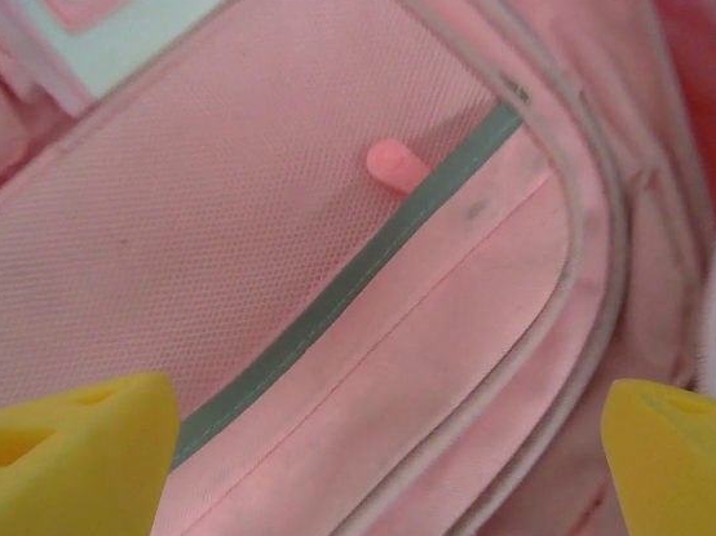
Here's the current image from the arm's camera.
Question: Along the gripper's pointing direction, would the grey zip seen at <362, 275> lie beyond a 10 cm advance?
(a) Yes
(b) No
Answer: (b) No

